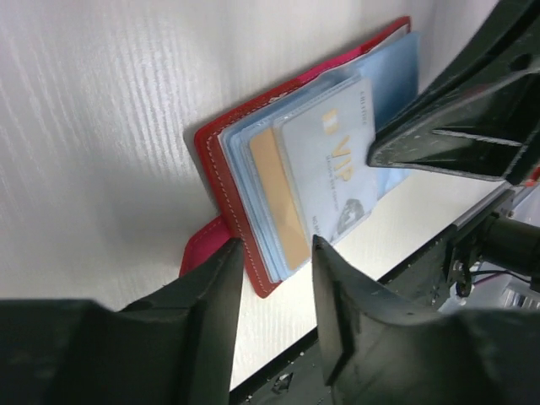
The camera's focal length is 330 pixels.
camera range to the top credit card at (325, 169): 17.0cm
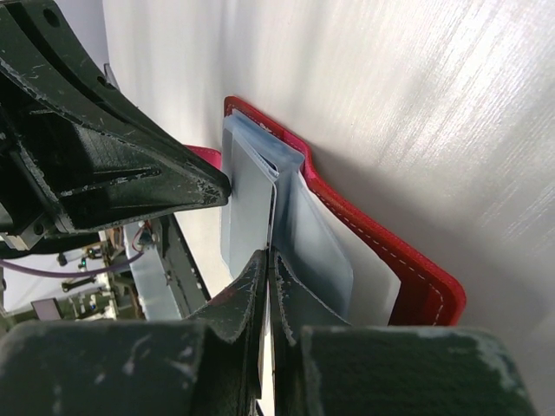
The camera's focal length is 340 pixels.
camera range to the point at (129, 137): 15.3cm
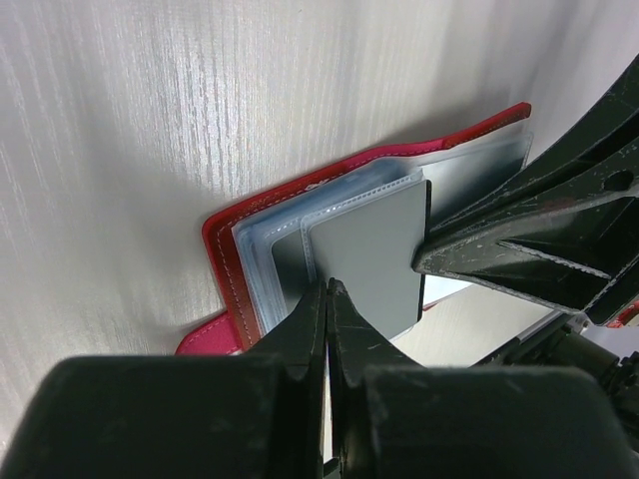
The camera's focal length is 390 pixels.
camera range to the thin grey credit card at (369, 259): 15.9cm
